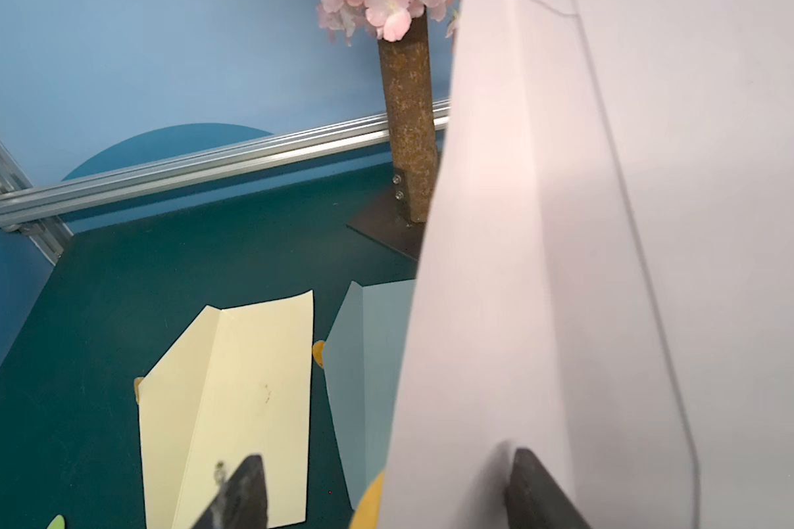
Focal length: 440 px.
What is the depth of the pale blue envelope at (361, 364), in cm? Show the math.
Real size ≈ 18.0 cm
Edge pixels: (344, 475), (374, 284)
Size in the image = √((374 − 344)² + (475 − 284)²) = 193 px
Depth = focal length × real size ÷ size in the image = 440 × 18.0 ÷ 193 = 41.0 cm
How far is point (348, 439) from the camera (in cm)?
35.9
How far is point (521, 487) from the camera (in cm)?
8.0
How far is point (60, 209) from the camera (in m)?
0.579
